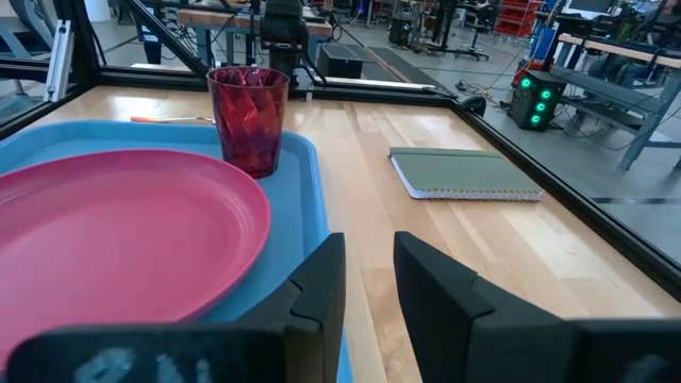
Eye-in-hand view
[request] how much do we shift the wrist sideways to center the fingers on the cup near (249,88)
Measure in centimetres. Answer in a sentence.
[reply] Measured left/right from the fingertips, the cup near (249,88) sits 10.3 cm left.
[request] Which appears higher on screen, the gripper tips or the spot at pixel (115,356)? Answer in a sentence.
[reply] In the camera image, the gripper tips appear higher than the spot at pixel (115,356).
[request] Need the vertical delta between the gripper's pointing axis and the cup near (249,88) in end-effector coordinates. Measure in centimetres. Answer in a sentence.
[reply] In the gripper's frame, the cup near (249,88) sits relative to its pointing line, up or down, at 3.1 cm up.
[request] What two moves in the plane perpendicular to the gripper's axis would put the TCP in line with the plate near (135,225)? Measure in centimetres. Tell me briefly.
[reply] Go 19.6 cm left and 8.1 cm down.
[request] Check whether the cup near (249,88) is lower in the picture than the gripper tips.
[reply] No.
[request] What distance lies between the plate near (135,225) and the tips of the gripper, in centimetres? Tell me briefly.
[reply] The plate near (135,225) sits 28.1 cm from the gripper's fingertips.
